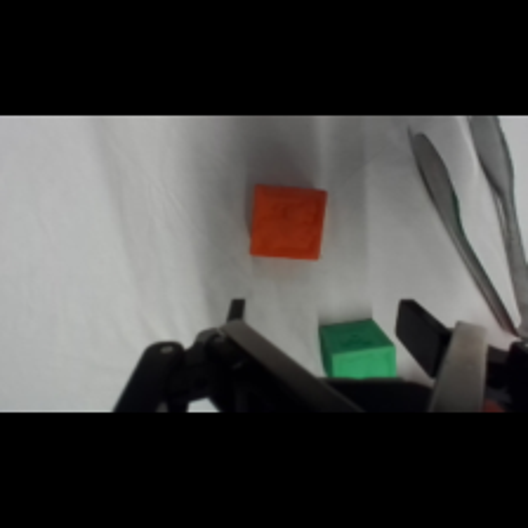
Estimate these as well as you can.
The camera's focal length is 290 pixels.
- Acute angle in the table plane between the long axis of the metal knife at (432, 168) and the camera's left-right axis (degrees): 59
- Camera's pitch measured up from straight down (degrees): 13
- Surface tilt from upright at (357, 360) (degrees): 88
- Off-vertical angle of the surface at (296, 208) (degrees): 89
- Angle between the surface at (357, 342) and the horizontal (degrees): 87
